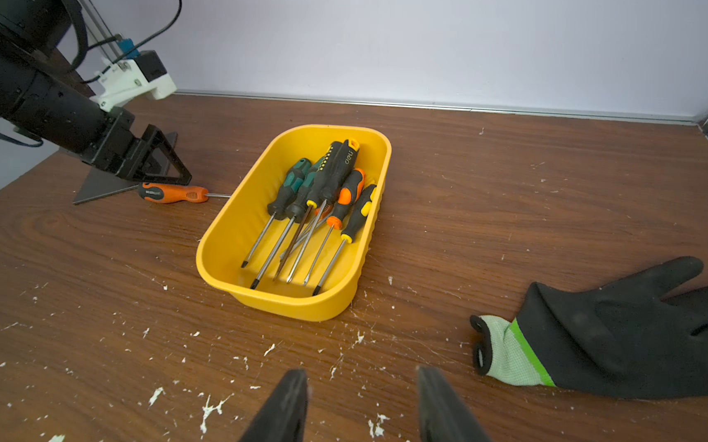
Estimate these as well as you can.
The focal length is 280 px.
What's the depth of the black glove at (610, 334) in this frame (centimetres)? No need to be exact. approximately 23 cm
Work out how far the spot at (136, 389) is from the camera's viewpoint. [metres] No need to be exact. approximately 0.27 m
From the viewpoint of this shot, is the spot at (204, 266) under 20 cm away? no
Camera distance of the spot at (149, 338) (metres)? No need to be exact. approximately 0.30 m
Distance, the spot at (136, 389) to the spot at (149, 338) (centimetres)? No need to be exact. approximately 5 cm
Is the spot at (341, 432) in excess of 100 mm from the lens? yes
